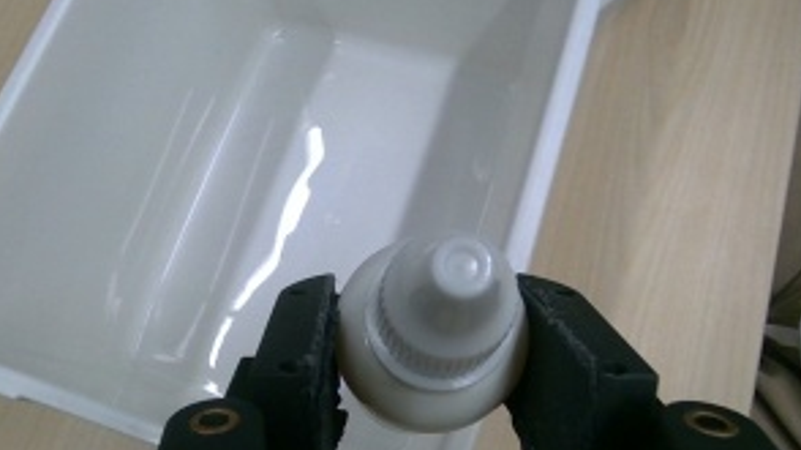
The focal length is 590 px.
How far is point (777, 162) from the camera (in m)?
0.307
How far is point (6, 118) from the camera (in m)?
0.194
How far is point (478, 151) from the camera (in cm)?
31.9
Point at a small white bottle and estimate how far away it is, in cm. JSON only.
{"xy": [429, 334], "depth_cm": 8.2}
